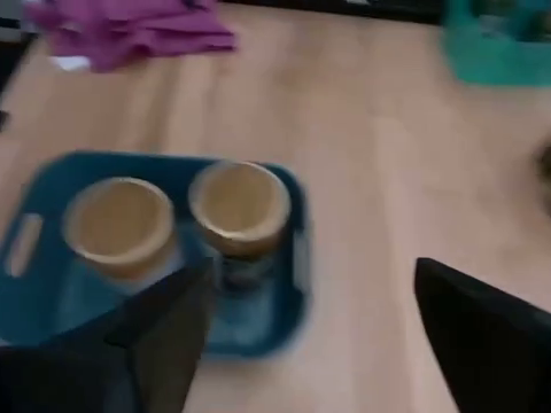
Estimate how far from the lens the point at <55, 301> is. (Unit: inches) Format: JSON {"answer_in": 11.5}
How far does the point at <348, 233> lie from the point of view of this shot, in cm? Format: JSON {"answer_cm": 36.0}
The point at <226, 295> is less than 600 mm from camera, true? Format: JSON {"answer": true}
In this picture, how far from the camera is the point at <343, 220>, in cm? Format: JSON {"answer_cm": 36.7}
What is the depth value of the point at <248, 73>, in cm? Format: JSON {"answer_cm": 47.1}
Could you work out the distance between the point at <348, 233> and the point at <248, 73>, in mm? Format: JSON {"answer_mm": 246}
